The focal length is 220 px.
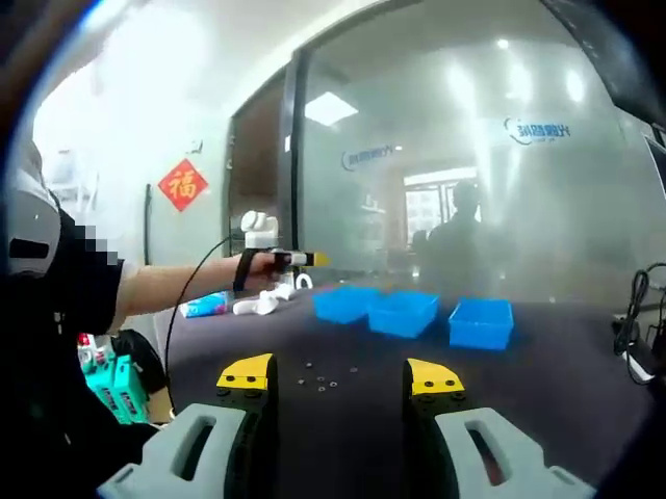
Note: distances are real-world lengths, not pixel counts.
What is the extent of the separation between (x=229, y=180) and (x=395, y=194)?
61.23 inches

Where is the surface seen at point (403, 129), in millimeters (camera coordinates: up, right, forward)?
(456, 212, 682)

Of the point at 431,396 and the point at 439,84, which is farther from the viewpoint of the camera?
the point at 439,84

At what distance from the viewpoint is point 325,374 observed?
11.34 inches

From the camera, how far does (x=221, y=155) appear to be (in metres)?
1.569

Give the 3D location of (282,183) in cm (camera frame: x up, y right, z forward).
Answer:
(36.5, -31.2, 104.0)

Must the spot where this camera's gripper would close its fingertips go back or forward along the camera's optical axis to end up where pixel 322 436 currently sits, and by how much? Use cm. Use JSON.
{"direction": "forward", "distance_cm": 3.6}

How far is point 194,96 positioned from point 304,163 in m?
1.597

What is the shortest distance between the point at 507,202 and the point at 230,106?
228.2cm

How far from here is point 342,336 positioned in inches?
16.93

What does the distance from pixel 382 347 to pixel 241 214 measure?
1.578 metres

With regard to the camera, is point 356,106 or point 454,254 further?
point 356,106

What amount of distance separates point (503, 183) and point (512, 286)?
306mm

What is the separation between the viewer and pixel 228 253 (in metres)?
1.676

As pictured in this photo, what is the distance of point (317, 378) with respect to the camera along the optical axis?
0.905 feet

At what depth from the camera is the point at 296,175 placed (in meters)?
1.027

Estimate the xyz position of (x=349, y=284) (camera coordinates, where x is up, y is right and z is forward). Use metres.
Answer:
(-0.117, 0.019, 0.895)

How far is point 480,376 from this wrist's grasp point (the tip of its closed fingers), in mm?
233

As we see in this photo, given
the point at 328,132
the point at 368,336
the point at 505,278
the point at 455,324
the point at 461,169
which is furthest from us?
the point at 328,132

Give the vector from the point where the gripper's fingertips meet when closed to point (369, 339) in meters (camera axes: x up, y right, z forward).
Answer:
(-0.109, 0.039, 0.282)

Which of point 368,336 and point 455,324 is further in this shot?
point 368,336

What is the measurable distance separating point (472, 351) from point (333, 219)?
0.742 meters

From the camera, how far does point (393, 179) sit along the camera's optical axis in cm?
73.2

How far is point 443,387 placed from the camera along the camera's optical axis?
73 millimetres

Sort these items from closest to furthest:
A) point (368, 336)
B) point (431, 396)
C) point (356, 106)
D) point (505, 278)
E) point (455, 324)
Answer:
point (431, 396)
point (455, 324)
point (368, 336)
point (505, 278)
point (356, 106)

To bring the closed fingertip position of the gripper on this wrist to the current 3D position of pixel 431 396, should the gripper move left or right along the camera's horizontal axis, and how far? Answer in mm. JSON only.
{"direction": "right", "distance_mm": 23}

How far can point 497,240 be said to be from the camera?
53.4cm
